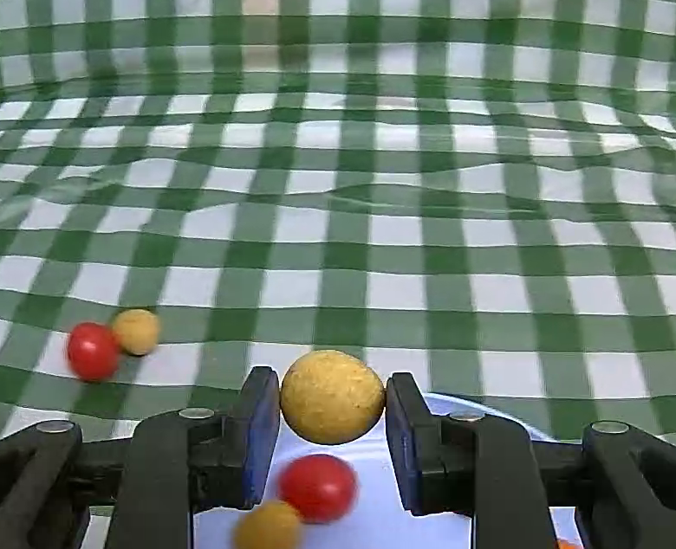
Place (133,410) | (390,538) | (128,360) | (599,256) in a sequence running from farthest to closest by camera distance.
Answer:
(599,256) > (128,360) > (133,410) > (390,538)

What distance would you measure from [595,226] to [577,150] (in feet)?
0.302

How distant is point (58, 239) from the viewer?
16.25 inches

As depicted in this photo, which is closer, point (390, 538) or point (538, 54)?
point (390, 538)

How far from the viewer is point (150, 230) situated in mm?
420

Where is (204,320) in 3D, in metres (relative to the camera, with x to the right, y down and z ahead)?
(-0.075, 0.027, 0.363)

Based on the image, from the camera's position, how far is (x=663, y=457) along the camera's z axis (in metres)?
0.082

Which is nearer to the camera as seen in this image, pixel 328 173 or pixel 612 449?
pixel 612 449

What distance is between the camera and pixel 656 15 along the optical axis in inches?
19.99

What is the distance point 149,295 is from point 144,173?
133mm

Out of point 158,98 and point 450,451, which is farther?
point 158,98

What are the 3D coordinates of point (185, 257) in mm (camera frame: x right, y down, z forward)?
(-97, -10, 403)

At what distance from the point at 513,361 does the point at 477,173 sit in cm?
17.5

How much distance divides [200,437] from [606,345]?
0.987 feet

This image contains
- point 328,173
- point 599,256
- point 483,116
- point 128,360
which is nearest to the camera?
point 128,360

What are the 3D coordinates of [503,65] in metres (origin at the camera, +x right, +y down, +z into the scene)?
(0.150, -0.188, 0.553)

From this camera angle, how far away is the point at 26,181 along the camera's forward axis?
0.463 meters

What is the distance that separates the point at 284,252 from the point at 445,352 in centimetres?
12.3

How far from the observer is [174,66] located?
56.1 cm

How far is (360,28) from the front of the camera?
1.775 ft

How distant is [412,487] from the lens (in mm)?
98

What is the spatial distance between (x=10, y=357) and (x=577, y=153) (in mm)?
429

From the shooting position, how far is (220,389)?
327 mm
